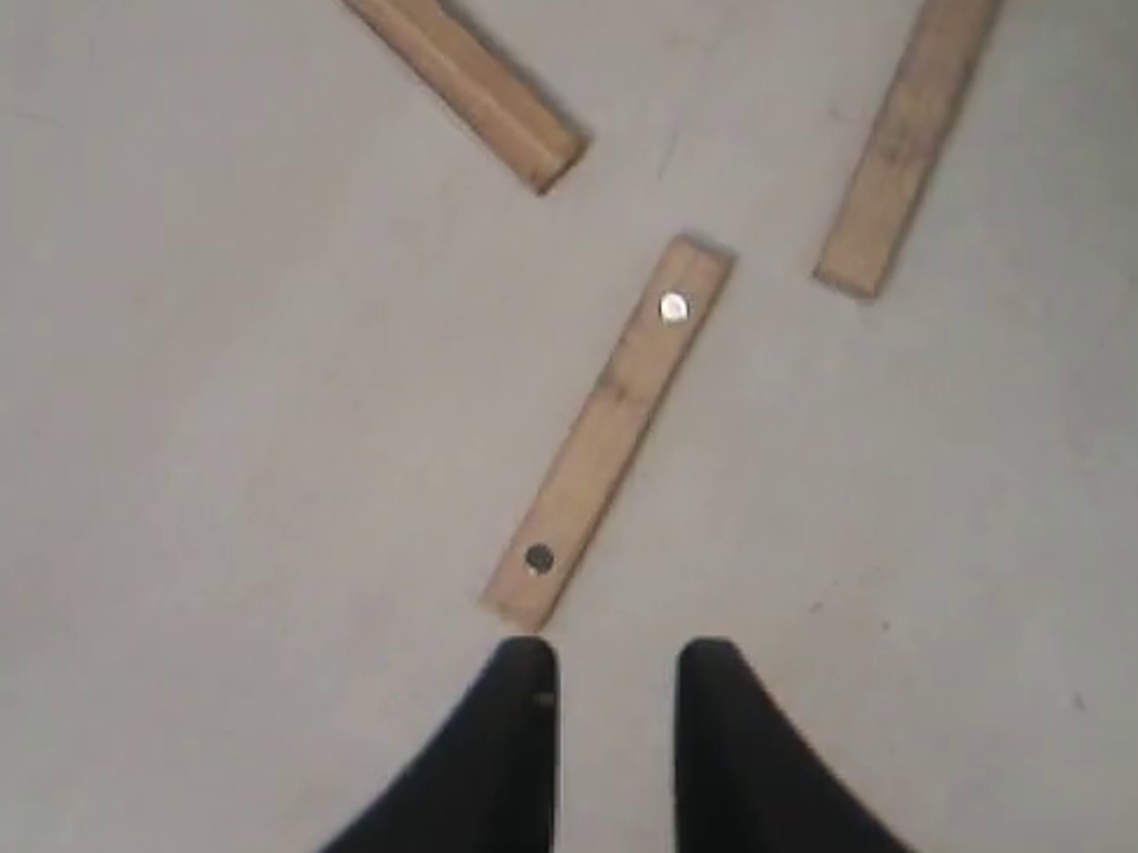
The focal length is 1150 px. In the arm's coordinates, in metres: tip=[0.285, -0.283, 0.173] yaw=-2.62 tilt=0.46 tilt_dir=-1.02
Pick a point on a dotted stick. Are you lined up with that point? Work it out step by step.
Dotted stick: pixel (608, 433)
Going straight down, the gripper lands at: (624, 604)
Error right in the image ~ -0.004 m
Error up in the image ~ 0.046 m
Image right, in the arm's axes = (cos(yaw), sin(yaw)) = (cos(-2.62), sin(-2.62)) = (-0.867, -0.498)
Image up, in the arm's axes = (-sin(yaw), cos(yaw)) = (0.498, -0.867)
Move = error right * image right + error up * image up = -0.004 * (-0.867, -0.498) + 0.046 * (0.498, -0.867) = (0.026, -0.038) m
New position = tip + move = (0.285, -0.283) + (0.026, -0.038) = (0.311, -0.321) m
Length of the move = sqrt(0.026**2 + (-0.038)**2) = 0.046 m
Lined up (within 0.02 m)? 0.046 >= 0.02, so no
